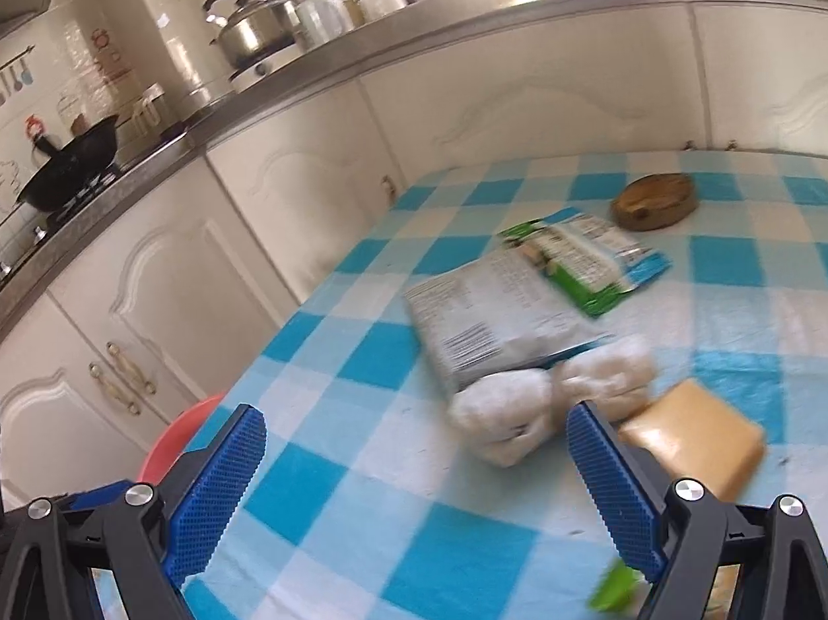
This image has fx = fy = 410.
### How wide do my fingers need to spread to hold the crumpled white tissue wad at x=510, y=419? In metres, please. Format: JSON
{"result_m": 0.047}

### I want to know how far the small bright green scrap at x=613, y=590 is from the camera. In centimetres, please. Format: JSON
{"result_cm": 10.6}

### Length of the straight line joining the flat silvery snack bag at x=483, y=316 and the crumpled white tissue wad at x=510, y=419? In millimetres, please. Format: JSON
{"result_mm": 86}

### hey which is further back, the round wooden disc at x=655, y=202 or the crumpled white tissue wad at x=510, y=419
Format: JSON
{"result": "round wooden disc"}

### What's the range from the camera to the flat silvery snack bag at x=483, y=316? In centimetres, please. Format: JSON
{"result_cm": 23.9}

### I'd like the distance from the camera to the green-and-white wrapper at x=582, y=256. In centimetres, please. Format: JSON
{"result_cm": 26.1}

